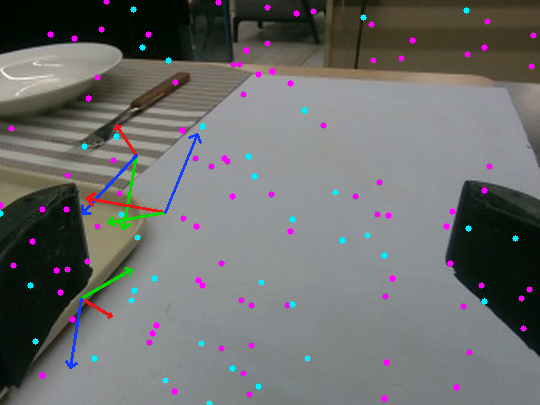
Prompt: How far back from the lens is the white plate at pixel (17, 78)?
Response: 43.6 centimeters

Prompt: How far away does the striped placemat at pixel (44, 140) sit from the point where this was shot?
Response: 31.9 centimeters

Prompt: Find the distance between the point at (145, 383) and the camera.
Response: 14.3 centimeters

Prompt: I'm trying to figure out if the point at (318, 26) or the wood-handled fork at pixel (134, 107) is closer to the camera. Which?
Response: the wood-handled fork at pixel (134, 107)

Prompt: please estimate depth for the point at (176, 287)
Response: 18.3 centimeters

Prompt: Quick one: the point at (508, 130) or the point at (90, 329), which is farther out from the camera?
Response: the point at (508, 130)

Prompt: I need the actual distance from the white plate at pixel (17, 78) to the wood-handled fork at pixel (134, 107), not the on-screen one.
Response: 20.2 centimeters

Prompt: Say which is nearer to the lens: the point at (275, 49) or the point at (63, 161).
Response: the point at (63, 161)

